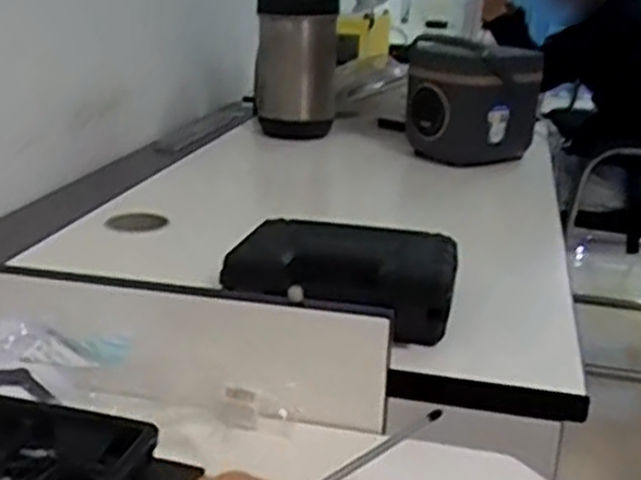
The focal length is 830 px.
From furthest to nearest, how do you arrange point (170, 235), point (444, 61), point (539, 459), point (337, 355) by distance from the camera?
point (170, 235) → point (444, 61) → point (539, 459) → point (337, 355)

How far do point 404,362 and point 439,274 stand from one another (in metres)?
0.082

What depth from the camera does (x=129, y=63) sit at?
5.506 ft

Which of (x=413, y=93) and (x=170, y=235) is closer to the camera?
(x=413, y=93)

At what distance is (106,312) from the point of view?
2.037 ft

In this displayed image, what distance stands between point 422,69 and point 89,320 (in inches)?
33.37

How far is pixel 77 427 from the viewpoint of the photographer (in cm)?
55.3

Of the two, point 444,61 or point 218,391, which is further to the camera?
point 444,61

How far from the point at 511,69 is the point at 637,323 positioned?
166.1 cm

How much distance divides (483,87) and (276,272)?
2.260 feet

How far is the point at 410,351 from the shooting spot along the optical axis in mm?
725

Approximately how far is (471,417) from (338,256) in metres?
0.184

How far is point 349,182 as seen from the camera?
1.597 m

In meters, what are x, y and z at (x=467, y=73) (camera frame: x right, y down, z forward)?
(0.236, -0.268, 1.339)

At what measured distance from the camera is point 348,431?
617mm

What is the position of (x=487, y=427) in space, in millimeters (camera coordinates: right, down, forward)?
(137, 154, 690)

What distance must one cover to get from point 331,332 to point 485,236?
83.3 centimetres

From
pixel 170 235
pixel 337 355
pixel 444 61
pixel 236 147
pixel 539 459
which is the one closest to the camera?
pixel 337 355

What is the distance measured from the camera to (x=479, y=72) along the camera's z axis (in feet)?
4.314

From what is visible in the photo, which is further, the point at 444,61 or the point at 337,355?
the point at 444,61

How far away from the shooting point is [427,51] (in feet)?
4.417

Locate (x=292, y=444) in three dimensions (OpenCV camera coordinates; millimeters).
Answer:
(-21, 151, 619)

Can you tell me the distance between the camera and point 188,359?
0.617 m
